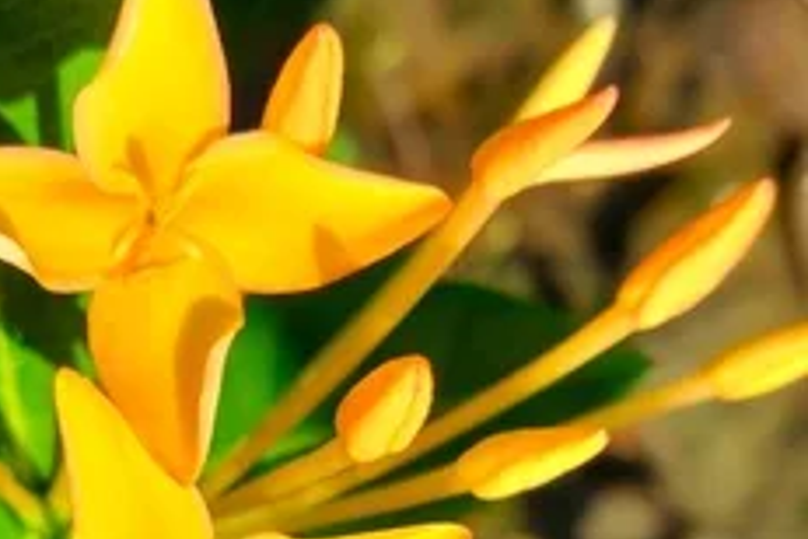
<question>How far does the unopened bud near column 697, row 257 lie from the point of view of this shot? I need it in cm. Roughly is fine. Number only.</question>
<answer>18</answer>
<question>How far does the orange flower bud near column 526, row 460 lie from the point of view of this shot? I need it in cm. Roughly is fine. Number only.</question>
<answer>18</answer>
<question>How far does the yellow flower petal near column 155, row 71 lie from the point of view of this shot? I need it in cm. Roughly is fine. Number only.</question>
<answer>17</answer>
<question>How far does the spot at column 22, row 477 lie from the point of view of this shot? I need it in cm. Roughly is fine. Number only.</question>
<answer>20</answer>
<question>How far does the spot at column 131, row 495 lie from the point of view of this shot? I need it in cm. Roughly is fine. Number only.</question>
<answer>17</answer>
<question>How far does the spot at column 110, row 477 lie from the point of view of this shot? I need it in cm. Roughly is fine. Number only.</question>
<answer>17</answer>
